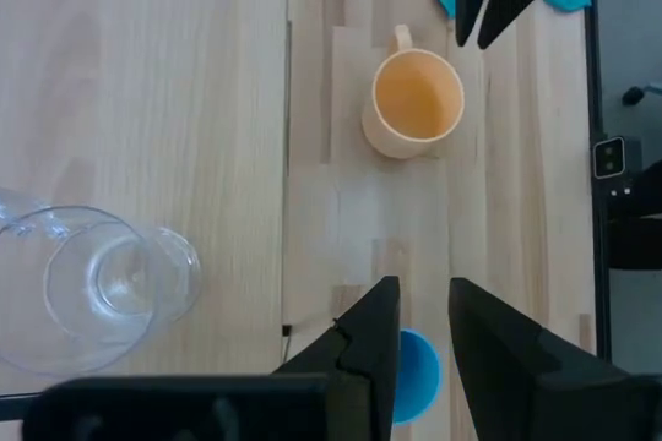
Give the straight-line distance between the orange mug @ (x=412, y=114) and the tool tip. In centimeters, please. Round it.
~34 cm

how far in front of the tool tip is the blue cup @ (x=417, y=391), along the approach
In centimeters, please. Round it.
~18 cm

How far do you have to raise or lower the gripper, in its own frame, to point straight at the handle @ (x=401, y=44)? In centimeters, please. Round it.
up: 9 cm

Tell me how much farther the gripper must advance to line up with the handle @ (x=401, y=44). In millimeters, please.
~304 mm

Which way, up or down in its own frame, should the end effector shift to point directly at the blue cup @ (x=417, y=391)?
down

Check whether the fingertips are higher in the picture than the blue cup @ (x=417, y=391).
yes

